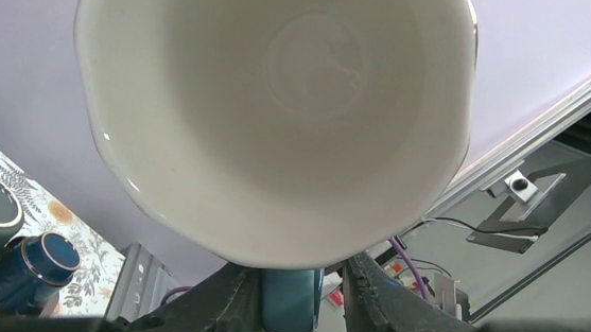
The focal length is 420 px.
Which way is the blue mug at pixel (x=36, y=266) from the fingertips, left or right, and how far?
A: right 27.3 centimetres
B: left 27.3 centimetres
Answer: B
